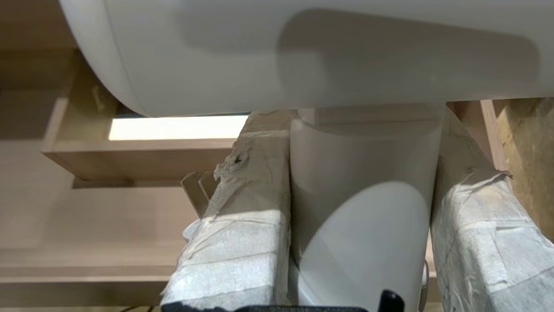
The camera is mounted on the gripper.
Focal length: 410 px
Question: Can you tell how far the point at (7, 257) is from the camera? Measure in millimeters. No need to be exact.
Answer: 615 millimetres

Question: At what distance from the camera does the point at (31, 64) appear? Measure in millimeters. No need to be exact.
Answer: 652 millimetres

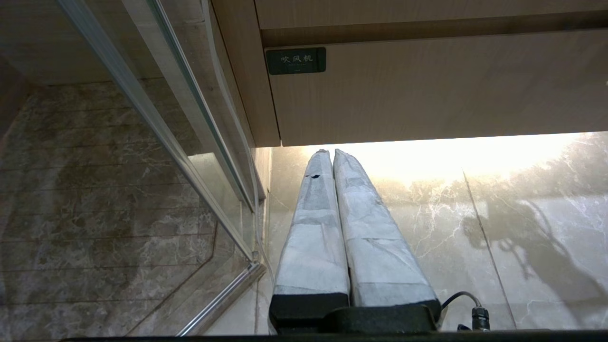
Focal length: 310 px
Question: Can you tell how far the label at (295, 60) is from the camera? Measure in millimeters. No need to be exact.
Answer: 461 millimetres

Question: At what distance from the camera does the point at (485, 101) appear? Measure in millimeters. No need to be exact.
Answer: 563 millimetres

